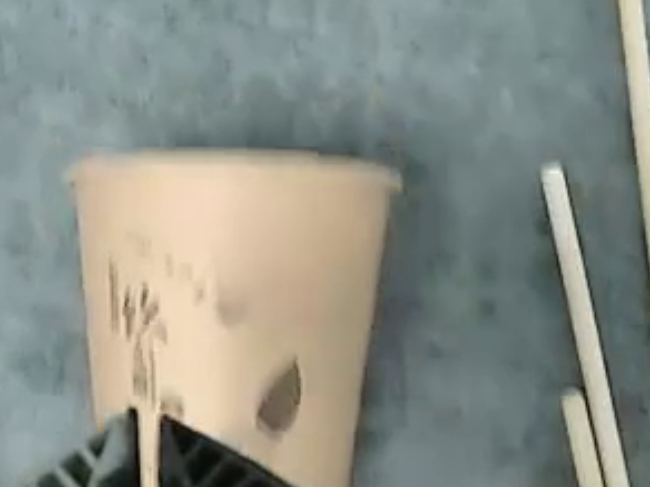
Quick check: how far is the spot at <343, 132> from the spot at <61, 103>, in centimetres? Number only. 7.4
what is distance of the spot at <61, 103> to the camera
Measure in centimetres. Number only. 25.9
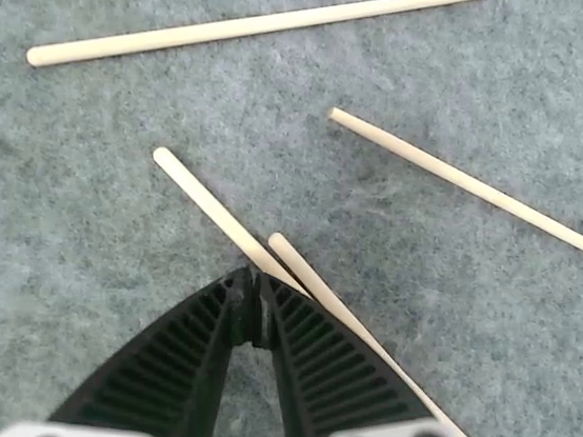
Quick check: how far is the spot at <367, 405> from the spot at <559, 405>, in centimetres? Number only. 14.7
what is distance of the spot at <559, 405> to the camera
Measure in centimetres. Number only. 19.1
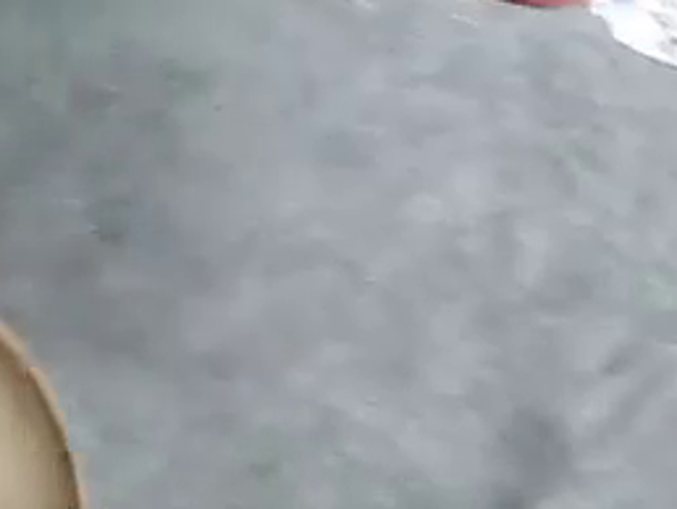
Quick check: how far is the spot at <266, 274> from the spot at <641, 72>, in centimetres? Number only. 10.0
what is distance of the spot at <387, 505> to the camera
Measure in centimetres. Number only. 22.5
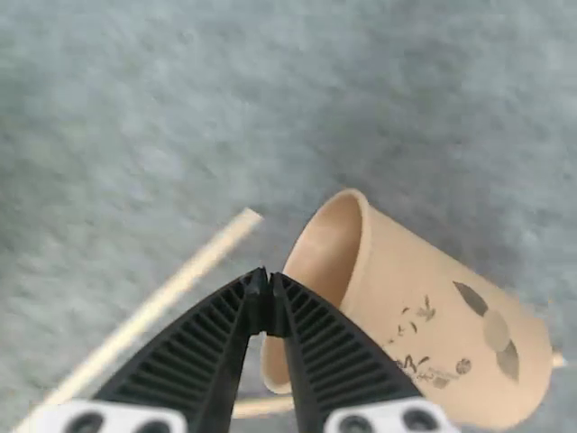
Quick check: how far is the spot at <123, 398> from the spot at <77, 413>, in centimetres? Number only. 0.9
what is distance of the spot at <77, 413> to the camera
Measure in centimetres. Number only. 7.2
